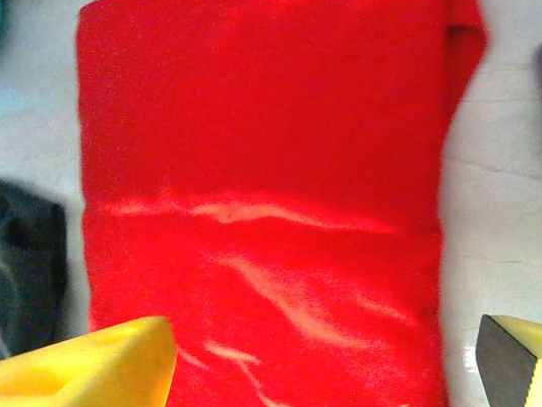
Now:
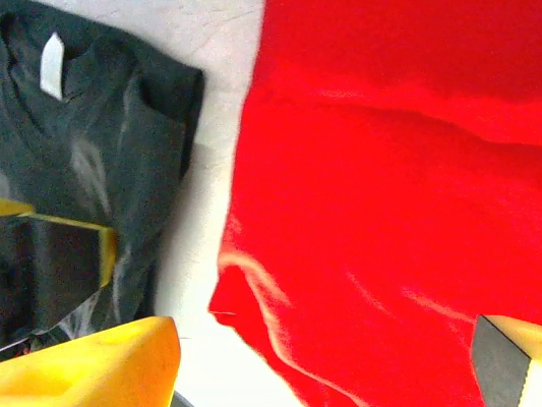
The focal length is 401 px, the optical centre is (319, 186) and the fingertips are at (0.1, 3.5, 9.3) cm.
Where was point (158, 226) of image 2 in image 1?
[41, 339]
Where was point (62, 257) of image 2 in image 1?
out of view
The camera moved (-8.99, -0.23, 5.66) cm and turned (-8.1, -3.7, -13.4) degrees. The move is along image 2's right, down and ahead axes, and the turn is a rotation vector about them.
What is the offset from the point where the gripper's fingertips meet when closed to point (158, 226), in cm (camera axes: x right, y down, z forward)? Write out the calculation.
Same point in image 1: (41, 339)
Lens distortion: small
Corrected for the turn = (41, 339) rotated by (8.1, 3.7, 13.4) degrees = (66, 213)
Shift in x = 66 − 158 = -92 px
Pixels from centre = 66 − 319 = -253 px
Depth = (focal length × move right − pixels from centre × move ahead) ÷ shift = (401 × (-8.99) − (-253) × 5.66) ÷ (-92) = (-3604.99 − (-1431.98)) ÷ (-92) = -2173.01 ÷ (-92) = 23.6 cm
Right of the camera = (x − centre x) × depth ÷ focal length = (158 − 319) × 23.6 ÷ 401 = -9.5 cm
Down from the camera = (y − centre y) × depth ÷ focal length = (226 − 186) × 23.6 ÷ 401 = 2.4 cm
From the fingertips = (right, down, depth) − fingertips = (-9.5, 2.4, 23.6) − (0.1, 3.5, 9.3) = (-9.6, -1.1, 14.3) cm
Between the fingers? no
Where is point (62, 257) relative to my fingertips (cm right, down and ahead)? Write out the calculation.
Same point in image 1: out of view, so can't triangulate
Depth ≈ 20.8 cm
Right of the camera ≈ -13.5 cm
Down from the camera ≈ 3.7 cm
From the fingertips = (right, down, depth) − fingertips = (-13.5, 3.7, 20.8) − (0.1, 3.5, 9.3) = (-13.6, 0.2, 11.5) cm
Between the fingers? no
